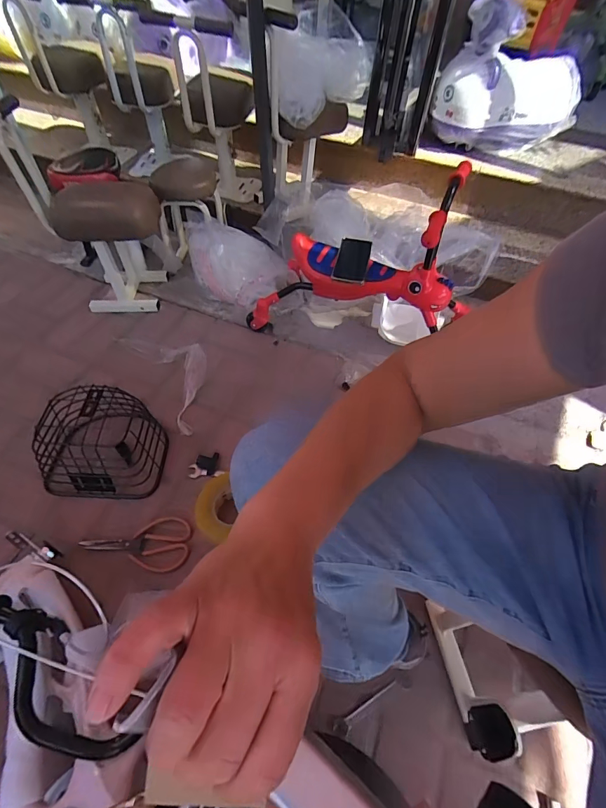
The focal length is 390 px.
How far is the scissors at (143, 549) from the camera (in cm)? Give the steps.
Opposite edges: (88, 550), (187, 520)
Actual span across the line of sight ≈ 20.0 cm
Apparent span = √((187 - 88)² + (550 - 520)²) = 103 px
Depth = focal length × actual span / apparent span = 390 × 20.0 / 103 = 75.7 cm
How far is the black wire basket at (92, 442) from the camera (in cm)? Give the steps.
Opposite edges: (32, 442), (169, 442)
Actual span across the line of sight ≈ 28.5 cm
Apparent span = 169 - 32 = 137 px
Depth = focal length × actual span / apparent span = 390 × 28.5 / 137 = 81.1 cm
